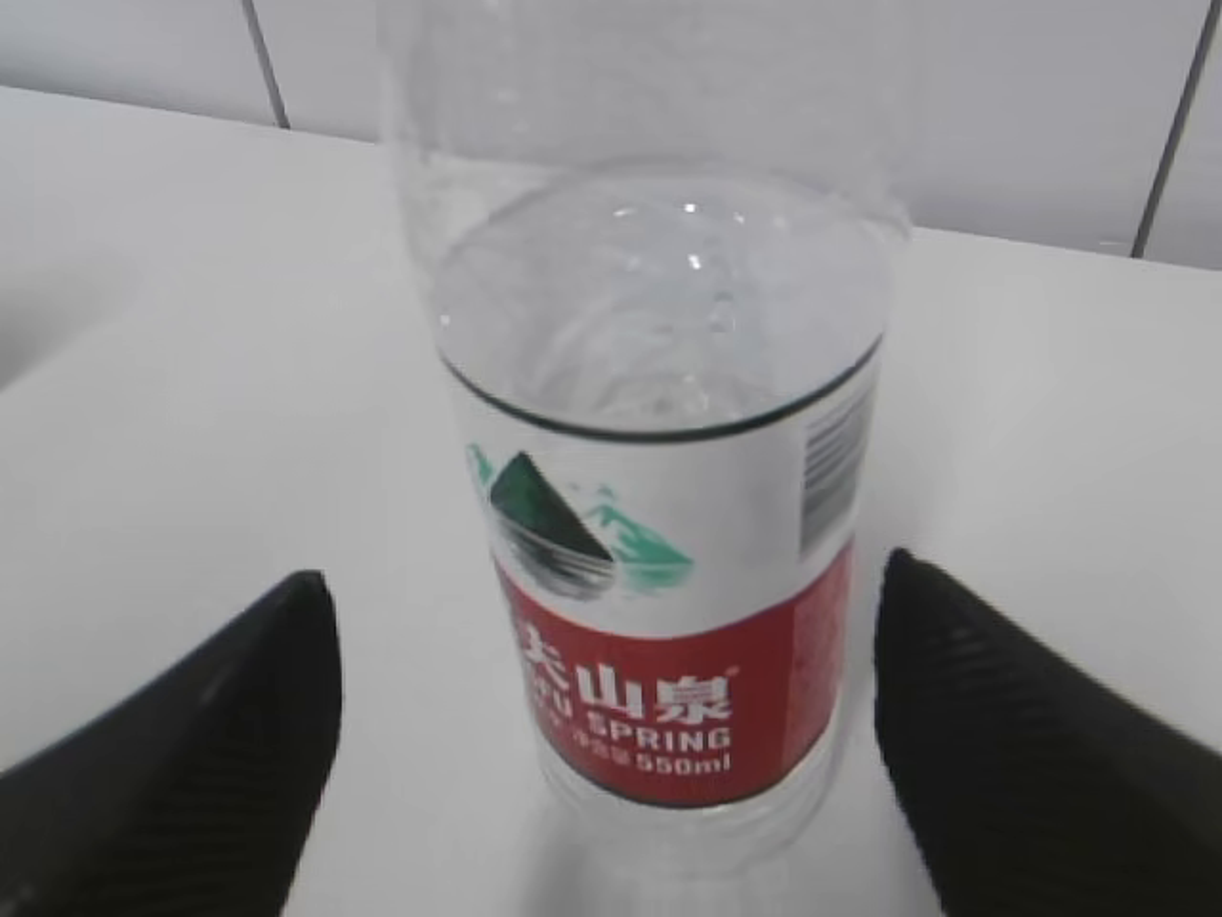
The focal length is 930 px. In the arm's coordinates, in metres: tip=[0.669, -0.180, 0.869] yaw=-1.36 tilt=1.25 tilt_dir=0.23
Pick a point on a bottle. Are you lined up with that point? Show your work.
Bottle: at (655, 224)
Where the gripper would land if lowered vertically: (630, 914)
Offset right in the picture ≈ 0.019 m
Offset up in the picture ≈ 0.272 m
Picture right, in the arm's axes = (cos(yaw), sin(yaw)) = (cos(-1.36), sin(-1.36)) = (0.209, -0.978)
Picture up, in the arm's axes = (-sin(yaw), cos(yaw)) = (0.978, 0.209)
Move = offset right · picture right + offset up · picture up = 0.019 · (0.209, -0.978) + 0.272 · (0.978, 0.209) = (0.270, 0.038) m
Goal = tip + move = (0.669, -0.180) + (0.270, 0.038) = (0.939, -0.142) m
Length of the move = √(0.270² + 0.038²) = 0.273 m
Lined up (within 0.02 m)? 0.273 ≥ 0.02, so no
